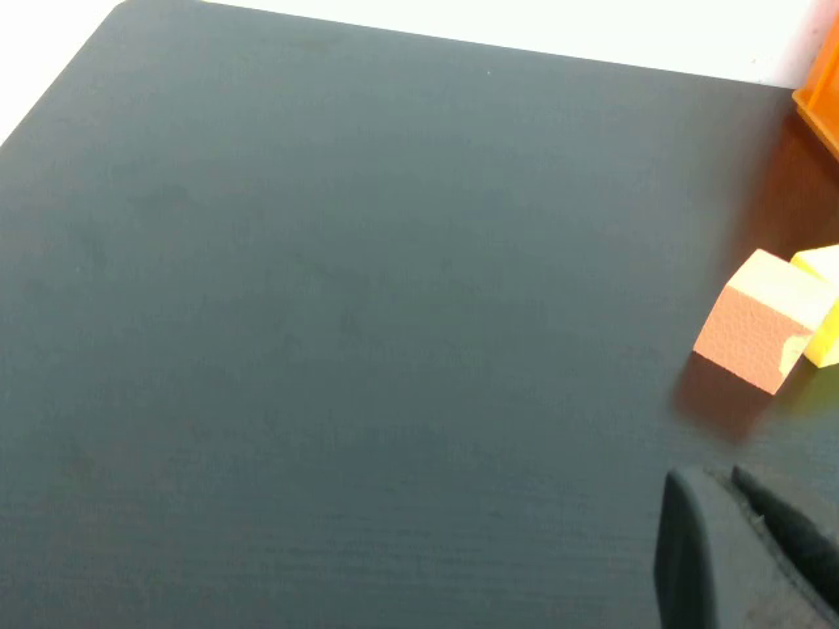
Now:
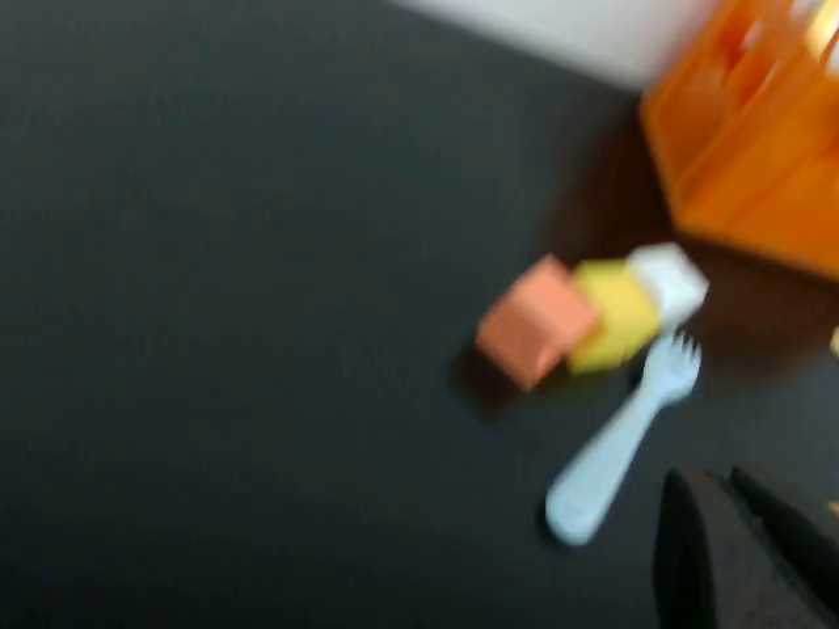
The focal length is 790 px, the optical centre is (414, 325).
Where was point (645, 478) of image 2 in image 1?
out of view
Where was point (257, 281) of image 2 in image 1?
[446, 328]
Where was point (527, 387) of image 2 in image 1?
[774, 388]
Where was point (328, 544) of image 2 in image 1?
[599, 585]
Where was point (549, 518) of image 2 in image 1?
out of view
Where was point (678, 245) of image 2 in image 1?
out of view
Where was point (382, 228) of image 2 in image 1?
[559, 262]
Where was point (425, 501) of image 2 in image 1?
hidden
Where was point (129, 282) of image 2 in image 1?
[321, 347]
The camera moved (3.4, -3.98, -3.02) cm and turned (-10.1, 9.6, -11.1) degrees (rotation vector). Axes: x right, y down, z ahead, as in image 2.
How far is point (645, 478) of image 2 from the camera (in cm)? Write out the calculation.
Match in image 1: out of view, so can't triangulate
Depth by eye ≈ 37.5 cm
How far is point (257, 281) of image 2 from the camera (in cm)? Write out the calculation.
Match in image 1: (446, 328)
Lens distortion: small
With the camera's turn undone = (446, 328) rotated by (10.1, -9.6, 11.1) degrees = (326, 181)
Disparity in y = 181 - 281 = -100 px
Pixels from centre = 181 - 325 = -144 px
Depth = (focal length × move down - pixels from centre × move ahead) / disparity = (790 × (-3.98) - (-144) × (-3.02)) / (-100) = (-3144.2 - 434.88) / (-100) = -3579.08 / (-100) = 35.8 cm
